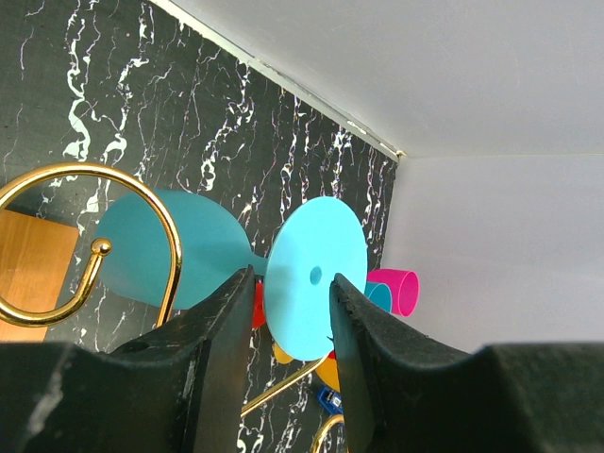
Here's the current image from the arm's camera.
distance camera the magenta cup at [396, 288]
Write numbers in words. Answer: sixty-three centimetres
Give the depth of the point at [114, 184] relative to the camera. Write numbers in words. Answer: forty-two centimetres
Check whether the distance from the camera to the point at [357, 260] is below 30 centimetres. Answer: yes
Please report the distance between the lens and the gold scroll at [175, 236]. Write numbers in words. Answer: thirteen centimetres
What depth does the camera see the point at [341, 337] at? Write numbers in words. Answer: eleven centimetres
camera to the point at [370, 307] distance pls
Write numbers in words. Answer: ten centimetres
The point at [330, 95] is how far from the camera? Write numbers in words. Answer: sixty-nine centimetres
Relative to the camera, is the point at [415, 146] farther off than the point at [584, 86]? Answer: yes
